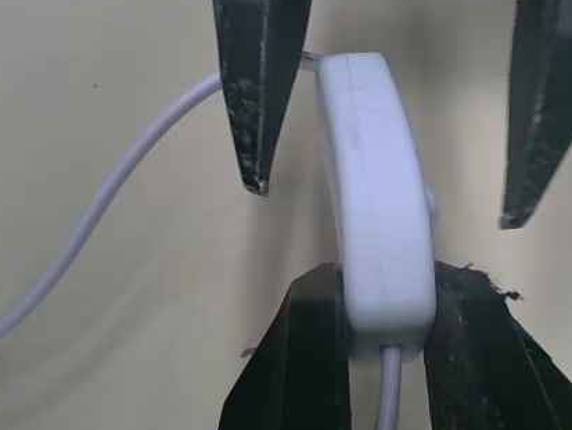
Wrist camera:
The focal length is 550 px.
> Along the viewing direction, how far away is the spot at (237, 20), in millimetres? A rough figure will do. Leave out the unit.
85
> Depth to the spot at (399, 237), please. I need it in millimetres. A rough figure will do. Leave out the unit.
78
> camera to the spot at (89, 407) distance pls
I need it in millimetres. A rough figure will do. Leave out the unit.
165
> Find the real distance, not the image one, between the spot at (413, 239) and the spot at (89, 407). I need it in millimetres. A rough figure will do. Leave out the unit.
128
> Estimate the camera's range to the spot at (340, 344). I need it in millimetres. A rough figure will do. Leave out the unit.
69
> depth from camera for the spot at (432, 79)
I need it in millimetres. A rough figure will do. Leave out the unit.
221
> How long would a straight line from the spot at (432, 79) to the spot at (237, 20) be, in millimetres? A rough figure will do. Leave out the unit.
154
